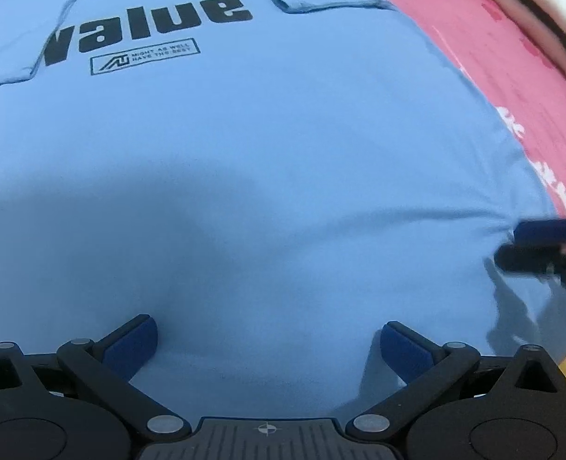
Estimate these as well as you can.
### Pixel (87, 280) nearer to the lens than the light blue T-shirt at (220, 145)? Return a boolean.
True

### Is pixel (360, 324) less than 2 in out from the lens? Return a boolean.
False

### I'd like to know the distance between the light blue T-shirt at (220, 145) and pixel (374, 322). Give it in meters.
0.104 m

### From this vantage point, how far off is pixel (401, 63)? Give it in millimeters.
214 mm

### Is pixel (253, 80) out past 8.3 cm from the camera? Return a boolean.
True

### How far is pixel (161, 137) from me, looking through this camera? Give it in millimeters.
148 mm

